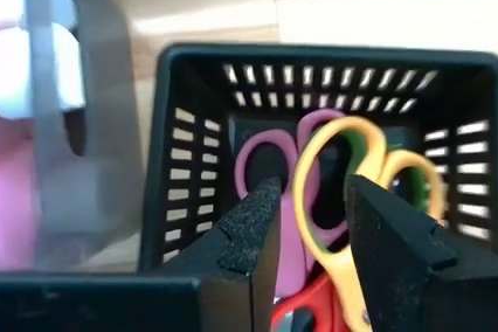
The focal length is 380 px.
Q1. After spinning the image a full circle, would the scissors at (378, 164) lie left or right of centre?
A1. right

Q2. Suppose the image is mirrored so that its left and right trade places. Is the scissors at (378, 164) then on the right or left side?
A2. left

